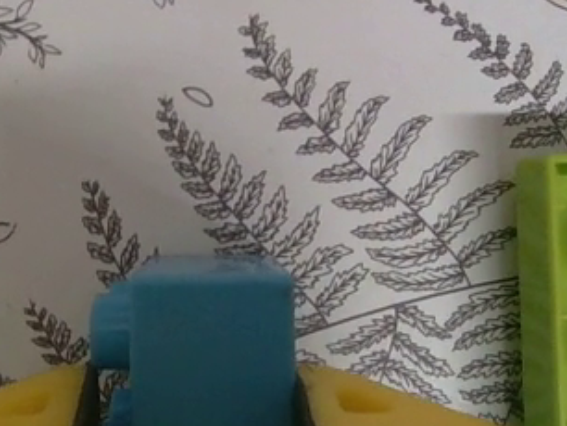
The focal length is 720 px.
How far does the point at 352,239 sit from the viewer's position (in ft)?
0.400

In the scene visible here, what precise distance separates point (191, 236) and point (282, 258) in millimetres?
15

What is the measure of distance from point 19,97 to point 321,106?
4.9 cm

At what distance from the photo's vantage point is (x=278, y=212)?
119 millimetres

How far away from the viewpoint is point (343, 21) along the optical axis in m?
0.121

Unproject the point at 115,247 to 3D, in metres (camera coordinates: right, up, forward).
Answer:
(-0.027, -0.005, 0.113)

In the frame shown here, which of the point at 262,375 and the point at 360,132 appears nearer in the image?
the point at 262,375

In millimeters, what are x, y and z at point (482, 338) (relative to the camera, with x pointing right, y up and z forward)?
(32, -20, 127)

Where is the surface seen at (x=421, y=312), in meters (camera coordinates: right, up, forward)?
(0.022, -0.016, 0.125)

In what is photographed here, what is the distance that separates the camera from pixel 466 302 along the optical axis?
126mm

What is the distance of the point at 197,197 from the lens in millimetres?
116

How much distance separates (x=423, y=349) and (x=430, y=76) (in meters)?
0.045

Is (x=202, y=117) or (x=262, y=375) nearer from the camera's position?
(x=262, y=375)

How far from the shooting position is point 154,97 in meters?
0.114

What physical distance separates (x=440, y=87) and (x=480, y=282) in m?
0.033

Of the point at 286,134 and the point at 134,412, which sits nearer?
the point at 134,412

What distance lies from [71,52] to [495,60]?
2.82 inches

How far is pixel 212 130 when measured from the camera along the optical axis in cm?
11.6

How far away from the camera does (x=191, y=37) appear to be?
0.115 meters

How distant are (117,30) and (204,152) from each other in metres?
0.024

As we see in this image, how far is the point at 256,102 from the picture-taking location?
0.387 feet
